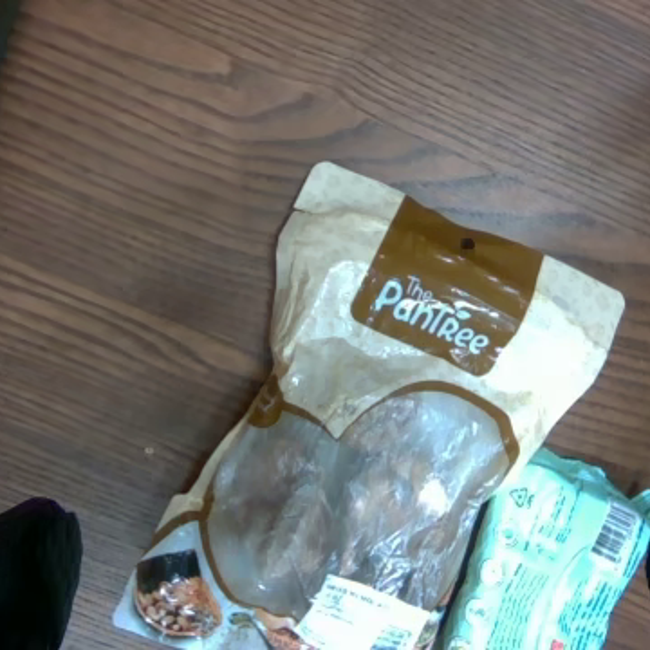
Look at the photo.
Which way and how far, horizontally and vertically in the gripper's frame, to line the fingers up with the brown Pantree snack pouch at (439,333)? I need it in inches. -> right 1.4 inches, then down 1.6 inches
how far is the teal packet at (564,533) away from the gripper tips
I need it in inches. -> about 8.2 inches
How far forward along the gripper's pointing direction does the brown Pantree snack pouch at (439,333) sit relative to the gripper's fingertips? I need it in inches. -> about 6.1 inches
